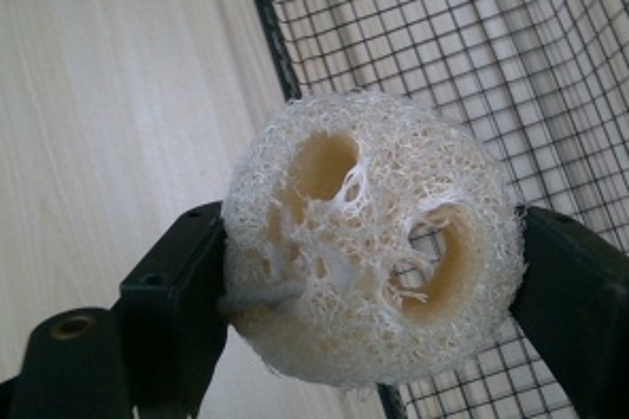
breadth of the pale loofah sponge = 2 inches
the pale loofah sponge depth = 3 inches
